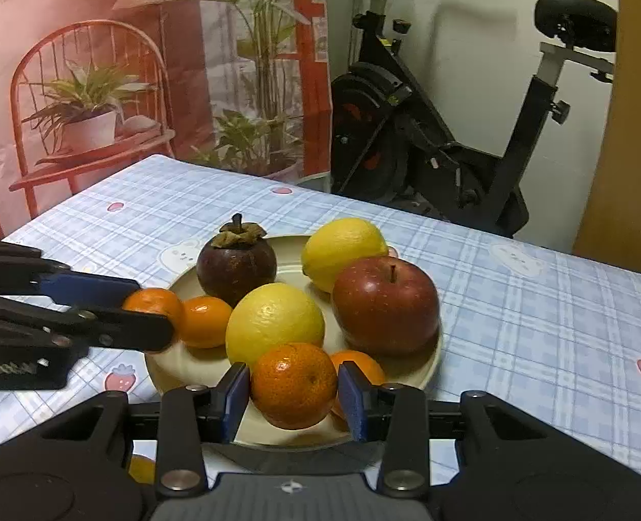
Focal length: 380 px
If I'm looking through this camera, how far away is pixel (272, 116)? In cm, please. 105.9 cm
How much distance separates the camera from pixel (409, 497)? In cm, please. 5.1 cm
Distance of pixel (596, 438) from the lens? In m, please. 0.176 m
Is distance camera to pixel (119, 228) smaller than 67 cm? yes
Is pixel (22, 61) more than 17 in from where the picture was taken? yes
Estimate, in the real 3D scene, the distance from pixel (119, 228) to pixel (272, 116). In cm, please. 76.8 cm
